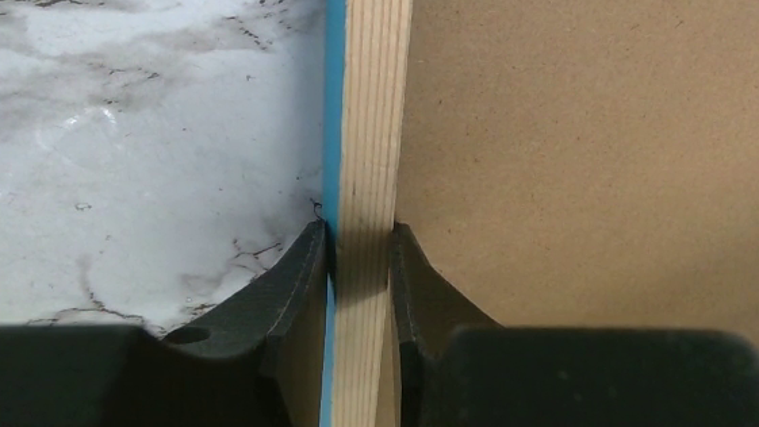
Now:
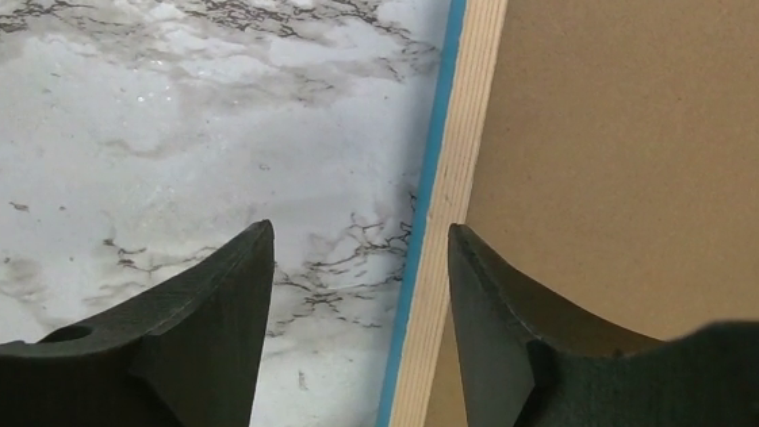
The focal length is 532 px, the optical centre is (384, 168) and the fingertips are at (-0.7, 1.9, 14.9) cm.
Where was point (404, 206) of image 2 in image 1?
[307, 217]
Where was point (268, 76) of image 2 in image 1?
[41, 74]
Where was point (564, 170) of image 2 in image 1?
[523, 143]
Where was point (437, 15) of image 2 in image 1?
out of view
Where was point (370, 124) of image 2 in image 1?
[232, 121]
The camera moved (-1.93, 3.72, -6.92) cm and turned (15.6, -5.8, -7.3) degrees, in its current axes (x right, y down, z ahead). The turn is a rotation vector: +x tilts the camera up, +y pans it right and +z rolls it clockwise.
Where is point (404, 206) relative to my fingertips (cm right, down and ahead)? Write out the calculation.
Same point in image 1: (307, 217)
Lens distortion: small
Corrected for the turn = (307, 217) rotated by (-15.6, 5.8, 7.3) degrees = (343, 362)
Parallax in y = 362 − 206 = 156 px
Pixels from centre = 362 − 168 = 194 px
Depth = (focal length × move down − pixels from centre × move ahead) ÷ parallax = (532 × 3.72 − 194 × (-6.92)) ÷ 156 = (1979.04 − (-1342.48)) ÷ 156 = 3321.52 ÷ 156 = 21.3 cm
Right of the camera = (x − centre x) × depth ÷ focal length = (404 − 384) × 21.3 ÷ 532 = 0.8 cm
Down from the camera = (y − centre y) × depth ÷ focal length = (206 − 168) × 21.3 ÷ 532 = 1.5 cm
Offset = (right, down, depth) − fingertips = (0.8, 1.5, 21.3) − (-0.7, 1.9, 14.9) = (1.5, -0.4, 6.4) cm
Is that point where the fingertips would close? no
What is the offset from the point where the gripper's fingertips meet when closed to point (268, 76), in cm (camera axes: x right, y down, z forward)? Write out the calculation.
Same point in image 1: (41, 74)
Lens distortion: small
Corrected for the turn = (41, 74) rotated by (-15.6, 5.8, 7.3) degrees = (123, 184)
Parallax in x = 123 − 268 = -145 px
Pixels from centre = 123 − 384 = -261 px
Depth = (focal length × move right − pixels from centre × move ahead) ÷ parallax = (532 × (-1.93) − (-261) × (-6.92)) ÷ (-145) = (-1026.76 − 1806.12) ÷ (-145) = -2832.88 ÷ (-145) = 19.5 cm
Right of the camera = (x − centre x) × depth ÷ focal length = (268 − 384) × 19.5 ÷ 532 = -4.3 cm
Down from the camera = (y − centre y) × depth ÷ focal length = (76 − 168) × 19.5 ÷ 532 = -3.4 cm
Offset = (right, down, depth) − fingertips = (-4.3, -3.4, 19.5) − (-0.7, 1.9, 14.9) = (-3.6, -5.3, 4.6) cm
Is that point where the fingertips would close? no
